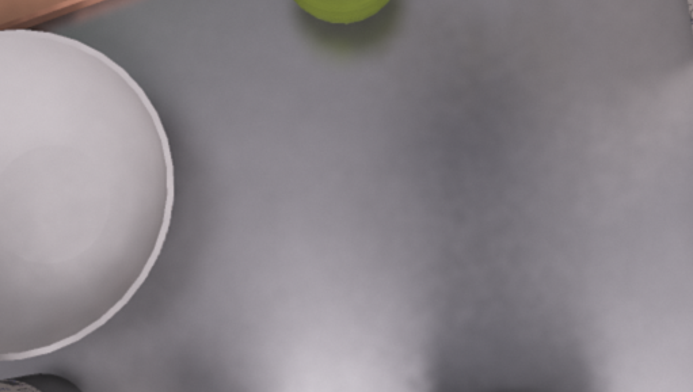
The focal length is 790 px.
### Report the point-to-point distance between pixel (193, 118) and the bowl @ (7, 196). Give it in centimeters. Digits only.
10.9

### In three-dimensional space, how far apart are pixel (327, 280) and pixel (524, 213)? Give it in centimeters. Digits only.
11.3

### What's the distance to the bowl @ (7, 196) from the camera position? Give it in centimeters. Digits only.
44.2

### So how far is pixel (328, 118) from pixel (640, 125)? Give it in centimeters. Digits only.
17.4

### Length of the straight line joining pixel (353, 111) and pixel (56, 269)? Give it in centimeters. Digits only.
18.2

